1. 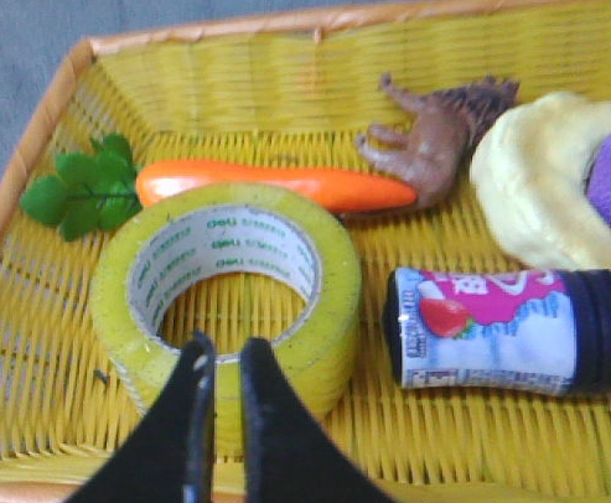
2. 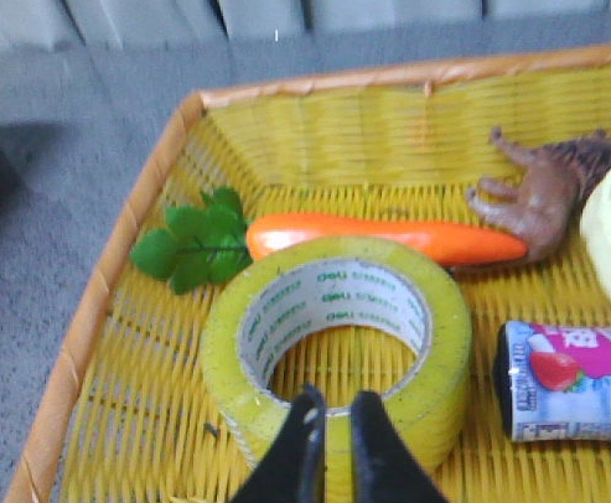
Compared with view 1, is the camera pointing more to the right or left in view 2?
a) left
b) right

a

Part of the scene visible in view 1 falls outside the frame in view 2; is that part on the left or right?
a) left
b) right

b

